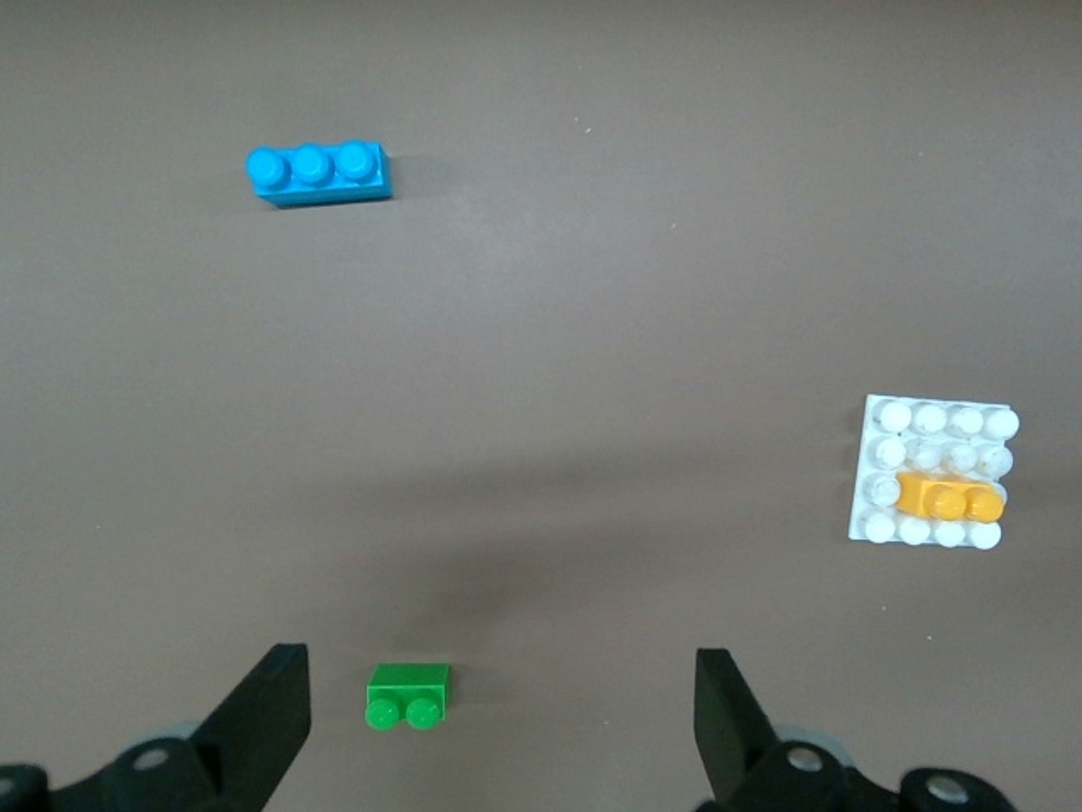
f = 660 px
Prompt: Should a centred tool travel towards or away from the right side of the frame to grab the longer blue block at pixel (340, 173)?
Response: Away from

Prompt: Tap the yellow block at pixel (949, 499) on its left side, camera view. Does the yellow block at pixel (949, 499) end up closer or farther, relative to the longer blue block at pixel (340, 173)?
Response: Farther

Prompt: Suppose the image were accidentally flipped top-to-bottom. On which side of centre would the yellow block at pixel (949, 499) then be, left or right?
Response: Right

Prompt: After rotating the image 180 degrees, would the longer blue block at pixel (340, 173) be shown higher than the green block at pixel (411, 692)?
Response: No

